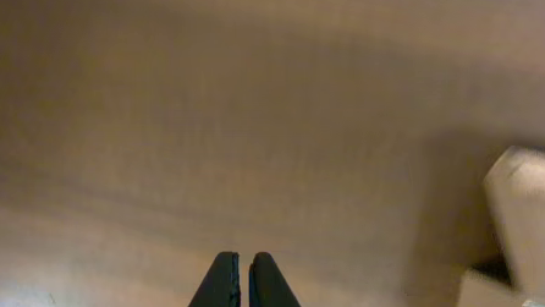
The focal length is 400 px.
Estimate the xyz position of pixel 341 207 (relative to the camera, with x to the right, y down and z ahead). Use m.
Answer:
(0.074, 0.058, 0.438)

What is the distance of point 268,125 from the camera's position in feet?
1.450

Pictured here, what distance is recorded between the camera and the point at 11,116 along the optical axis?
439 millimetres

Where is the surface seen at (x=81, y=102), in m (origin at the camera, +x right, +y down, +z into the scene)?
(-0.220, -0.059, 0.441)

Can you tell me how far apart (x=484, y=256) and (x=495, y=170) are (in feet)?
0.303

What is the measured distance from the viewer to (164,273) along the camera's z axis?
433 millimetres

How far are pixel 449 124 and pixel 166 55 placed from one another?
325mm

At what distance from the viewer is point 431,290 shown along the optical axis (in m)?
0.435

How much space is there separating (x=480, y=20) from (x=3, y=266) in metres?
0.603

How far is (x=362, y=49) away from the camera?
1.469ft

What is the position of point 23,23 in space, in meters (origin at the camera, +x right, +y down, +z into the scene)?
(-0.295, -0.153, 0.445)

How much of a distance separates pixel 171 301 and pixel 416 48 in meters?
0.388

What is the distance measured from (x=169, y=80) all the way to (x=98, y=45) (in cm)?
9.4

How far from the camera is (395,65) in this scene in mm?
447

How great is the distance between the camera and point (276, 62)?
0.446 metres

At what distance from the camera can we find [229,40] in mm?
446

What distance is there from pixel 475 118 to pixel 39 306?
52.2 centimetres

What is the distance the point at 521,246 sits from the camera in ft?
1.152
